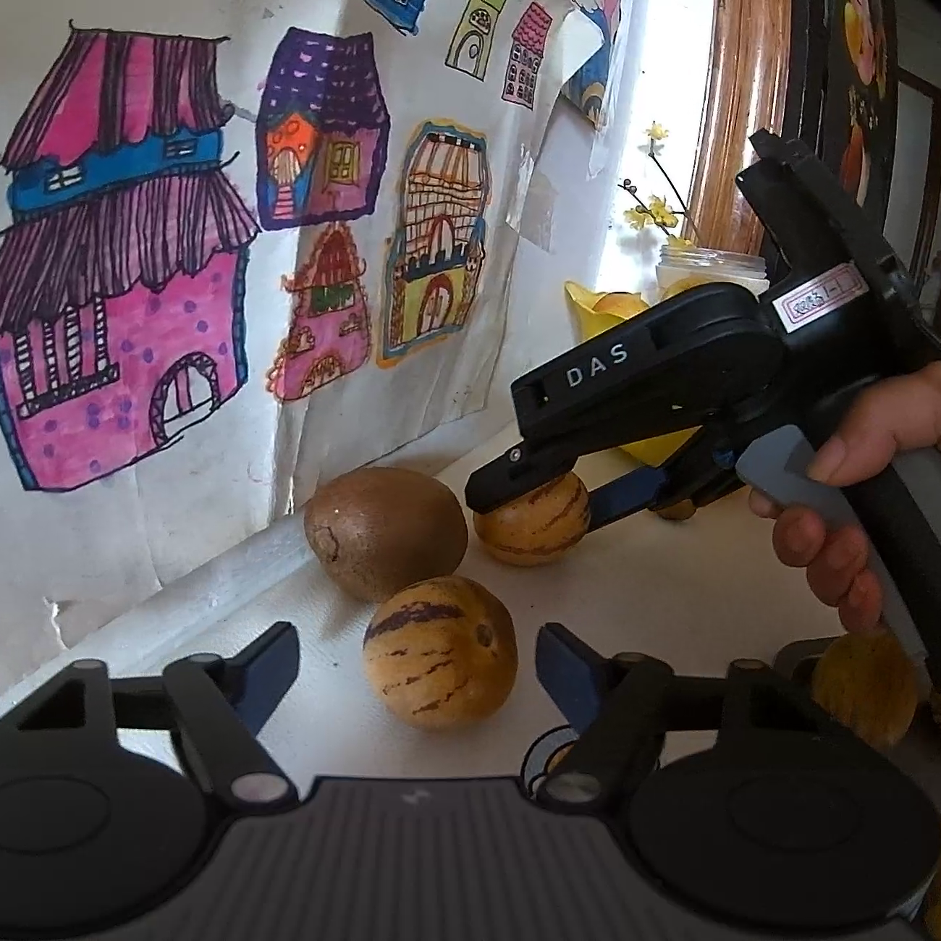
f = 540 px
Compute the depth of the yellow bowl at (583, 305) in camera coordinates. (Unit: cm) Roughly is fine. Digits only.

34

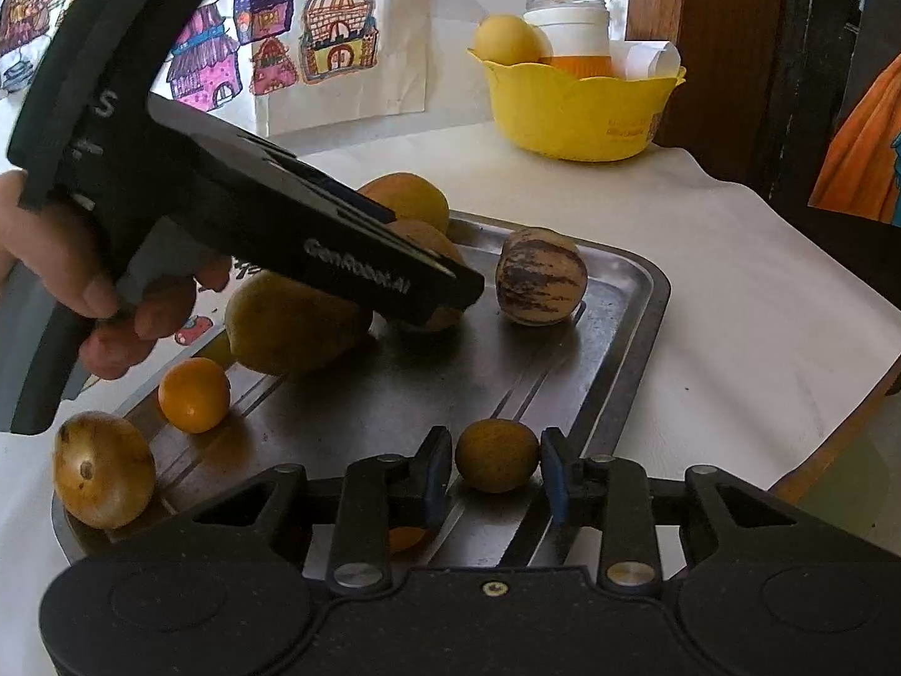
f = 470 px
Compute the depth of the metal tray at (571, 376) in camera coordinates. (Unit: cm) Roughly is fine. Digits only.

21

